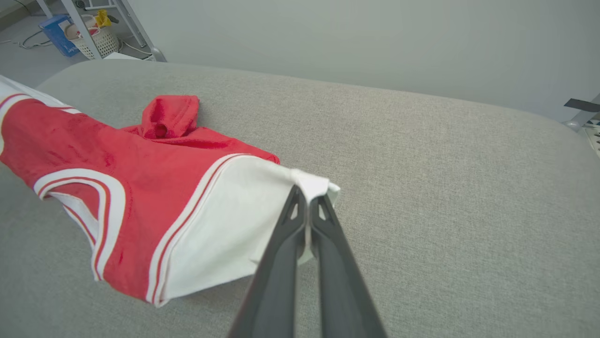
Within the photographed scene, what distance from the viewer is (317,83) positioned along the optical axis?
1.345 ft

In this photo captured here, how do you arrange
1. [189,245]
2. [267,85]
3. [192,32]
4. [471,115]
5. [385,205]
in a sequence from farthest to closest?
[192,32] > [267,85] > [471,115] > [385,205] > [189,245]

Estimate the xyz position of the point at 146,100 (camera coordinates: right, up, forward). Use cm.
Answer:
(-26.0, 11.5, 39.1)

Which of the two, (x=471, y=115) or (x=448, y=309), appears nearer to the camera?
(x=448, y=309)

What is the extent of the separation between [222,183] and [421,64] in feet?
1.72

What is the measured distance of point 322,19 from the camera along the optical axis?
0.50 metres

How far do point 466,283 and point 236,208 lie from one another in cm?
21.5

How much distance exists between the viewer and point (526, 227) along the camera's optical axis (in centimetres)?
23.0

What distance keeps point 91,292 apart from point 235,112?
0.27 meters

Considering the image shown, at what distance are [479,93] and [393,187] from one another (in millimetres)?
414

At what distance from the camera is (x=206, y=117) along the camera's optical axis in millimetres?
352

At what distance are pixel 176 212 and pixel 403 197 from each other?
0.22 m

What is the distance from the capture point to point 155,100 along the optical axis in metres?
0.33

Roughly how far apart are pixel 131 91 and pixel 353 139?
1.331 ft

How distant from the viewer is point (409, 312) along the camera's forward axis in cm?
19.6

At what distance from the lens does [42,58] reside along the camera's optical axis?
1486mm

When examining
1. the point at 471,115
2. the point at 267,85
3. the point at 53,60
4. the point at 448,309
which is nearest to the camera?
the point at 448,309

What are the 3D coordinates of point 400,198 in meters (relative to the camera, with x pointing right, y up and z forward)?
(0.112, -0.034, 0.254)

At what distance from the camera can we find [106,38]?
4.094ft

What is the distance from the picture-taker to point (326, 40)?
53.3cm

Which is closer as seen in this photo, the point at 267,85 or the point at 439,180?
the point at 439,180

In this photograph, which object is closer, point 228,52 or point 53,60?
point 228,52

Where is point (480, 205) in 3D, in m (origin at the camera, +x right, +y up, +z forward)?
(0.196, -0.041, 0.245)
